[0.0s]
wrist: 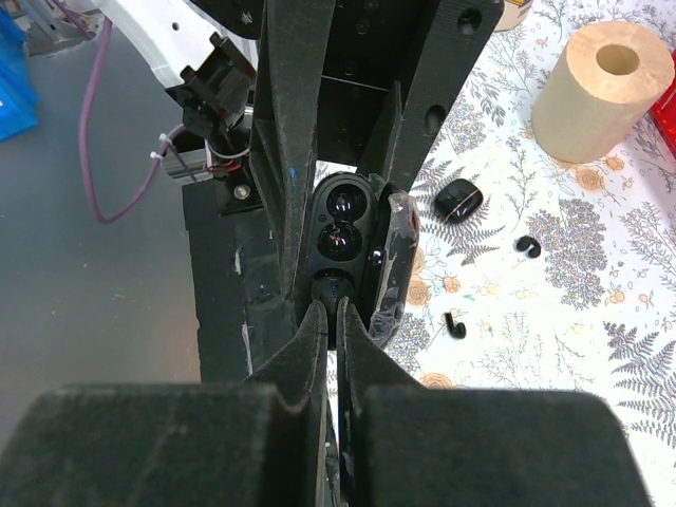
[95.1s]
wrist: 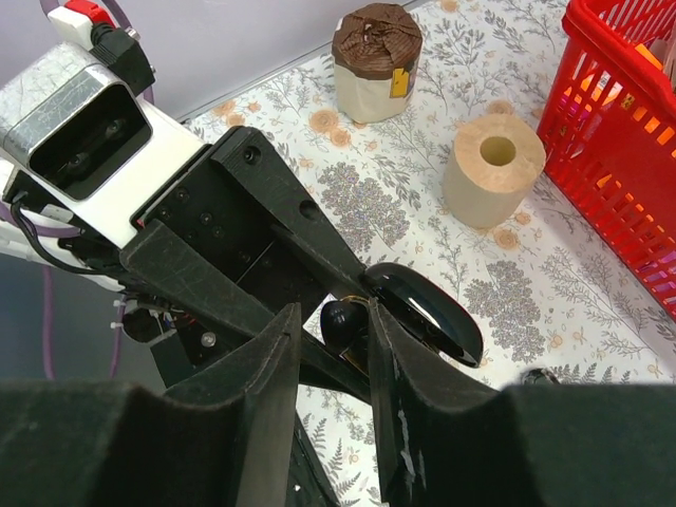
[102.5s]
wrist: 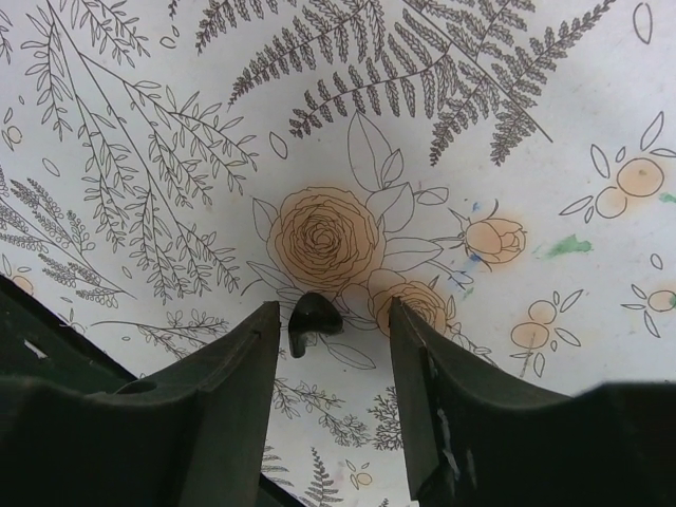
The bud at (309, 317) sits 14.9 cm from the camera.
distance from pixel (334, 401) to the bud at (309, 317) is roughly 4.7 cm
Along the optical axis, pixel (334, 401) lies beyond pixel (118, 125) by 3.2 cm.
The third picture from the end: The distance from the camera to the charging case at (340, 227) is 15.7 cm.
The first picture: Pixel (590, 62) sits 41.3 cm from the camera.
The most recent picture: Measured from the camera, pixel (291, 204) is 14.3 cm away.
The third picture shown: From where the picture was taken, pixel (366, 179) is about 13.5 cm away.
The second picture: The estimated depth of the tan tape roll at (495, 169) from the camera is 47.0 cm.
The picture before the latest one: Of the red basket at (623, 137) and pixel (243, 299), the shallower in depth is pixel (243, 299).
